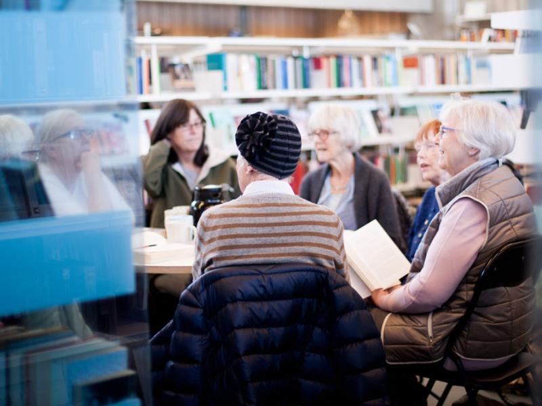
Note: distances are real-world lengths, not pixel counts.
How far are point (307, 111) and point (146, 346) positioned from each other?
477 cm

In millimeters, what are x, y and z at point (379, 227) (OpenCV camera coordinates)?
(408, 93, 2666)

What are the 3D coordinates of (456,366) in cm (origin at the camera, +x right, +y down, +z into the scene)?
(62, 55, 236)

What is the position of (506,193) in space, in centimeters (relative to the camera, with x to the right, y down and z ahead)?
(78, -3, 233)

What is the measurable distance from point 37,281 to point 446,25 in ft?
27.3

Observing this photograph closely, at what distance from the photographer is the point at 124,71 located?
1433 millimetres

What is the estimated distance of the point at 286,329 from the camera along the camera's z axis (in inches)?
75.1

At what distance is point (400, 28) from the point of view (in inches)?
362

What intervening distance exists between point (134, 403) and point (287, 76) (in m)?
4.71

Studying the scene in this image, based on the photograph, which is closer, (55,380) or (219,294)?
(55,380)

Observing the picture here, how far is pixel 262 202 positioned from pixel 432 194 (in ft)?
4.63

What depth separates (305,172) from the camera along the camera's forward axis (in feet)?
19.4

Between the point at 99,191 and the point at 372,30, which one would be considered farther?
the point at 372,30

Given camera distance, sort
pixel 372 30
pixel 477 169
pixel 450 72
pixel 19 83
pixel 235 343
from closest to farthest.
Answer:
pixel 19 83
pixel 235 343
pixel 477 169
pixel 450 72
pixel 372 30

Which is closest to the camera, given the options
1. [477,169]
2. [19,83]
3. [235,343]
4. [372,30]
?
[19,83]

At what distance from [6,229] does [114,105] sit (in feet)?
1.08

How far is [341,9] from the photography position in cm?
828

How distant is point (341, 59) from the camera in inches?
249

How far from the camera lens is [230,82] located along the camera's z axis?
5625 millimetres

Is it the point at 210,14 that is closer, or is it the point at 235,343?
the point at 235,343

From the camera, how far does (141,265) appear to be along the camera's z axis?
1493 millimetres

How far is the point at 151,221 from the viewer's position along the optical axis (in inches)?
161

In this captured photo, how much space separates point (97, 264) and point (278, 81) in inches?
182
